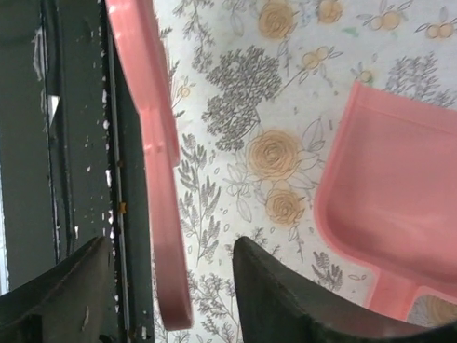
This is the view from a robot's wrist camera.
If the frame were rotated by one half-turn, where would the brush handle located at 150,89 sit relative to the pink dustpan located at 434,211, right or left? right
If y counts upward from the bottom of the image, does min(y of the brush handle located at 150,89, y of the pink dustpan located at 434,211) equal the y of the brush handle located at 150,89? no
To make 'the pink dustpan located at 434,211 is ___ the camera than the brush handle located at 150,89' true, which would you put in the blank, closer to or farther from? farther from
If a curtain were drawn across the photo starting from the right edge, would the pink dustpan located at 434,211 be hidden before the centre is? yes
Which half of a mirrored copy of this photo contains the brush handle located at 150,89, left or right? right
